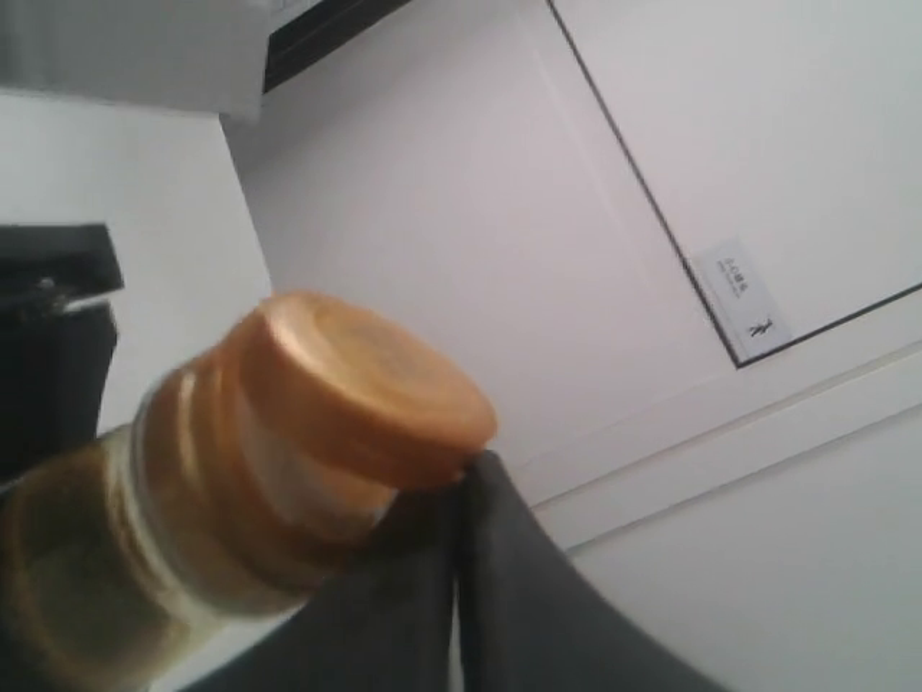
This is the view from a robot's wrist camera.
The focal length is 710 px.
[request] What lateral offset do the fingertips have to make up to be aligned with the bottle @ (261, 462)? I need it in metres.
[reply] left by 0.026 m
